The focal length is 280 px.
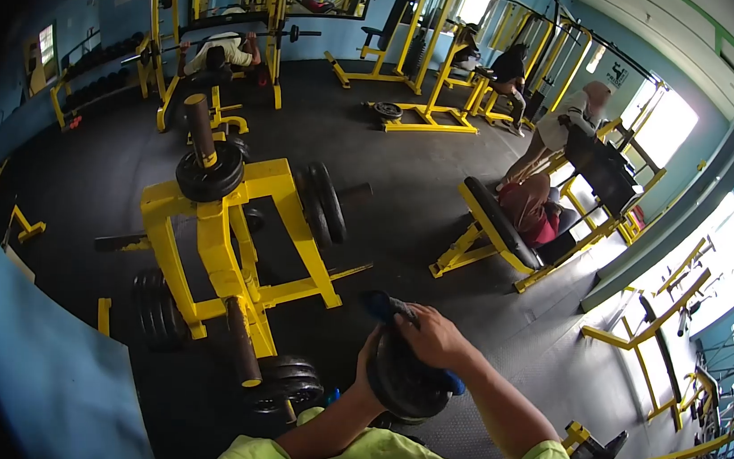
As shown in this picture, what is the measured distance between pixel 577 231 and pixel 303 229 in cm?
286.1

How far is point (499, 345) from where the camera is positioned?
1495mm

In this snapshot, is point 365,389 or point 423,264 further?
point 423,264

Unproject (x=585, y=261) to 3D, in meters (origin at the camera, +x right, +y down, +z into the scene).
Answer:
(2.239, 0.324, 2.161)

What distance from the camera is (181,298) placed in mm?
812

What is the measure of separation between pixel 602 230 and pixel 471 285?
1.24 metres

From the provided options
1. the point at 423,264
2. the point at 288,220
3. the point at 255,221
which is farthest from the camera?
the point at 423,264

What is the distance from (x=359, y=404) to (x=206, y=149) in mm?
523

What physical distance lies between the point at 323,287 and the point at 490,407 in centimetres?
91.1

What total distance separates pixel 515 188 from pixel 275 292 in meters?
1.32

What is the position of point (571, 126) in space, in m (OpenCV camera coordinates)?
(1.586, -0.822, 1.609)

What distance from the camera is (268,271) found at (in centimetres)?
157.9

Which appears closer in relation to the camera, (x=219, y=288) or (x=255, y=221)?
(x=219, y=288)

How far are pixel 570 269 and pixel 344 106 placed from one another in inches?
105.92

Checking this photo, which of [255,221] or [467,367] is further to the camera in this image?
[255,221]

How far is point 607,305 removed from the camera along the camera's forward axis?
1912 mm

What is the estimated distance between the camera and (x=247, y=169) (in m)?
0.58

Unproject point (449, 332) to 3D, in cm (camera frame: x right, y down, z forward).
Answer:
(11.3, 14.3, 35.0)

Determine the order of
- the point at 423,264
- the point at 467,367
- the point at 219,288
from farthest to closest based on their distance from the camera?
the point at 423,264
the point at 219,288
the point at 467,367

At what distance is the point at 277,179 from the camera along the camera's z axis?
601 mm

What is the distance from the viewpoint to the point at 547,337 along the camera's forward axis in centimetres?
157.3

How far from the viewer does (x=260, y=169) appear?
1.934 feet

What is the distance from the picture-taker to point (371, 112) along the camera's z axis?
2508 millimetres
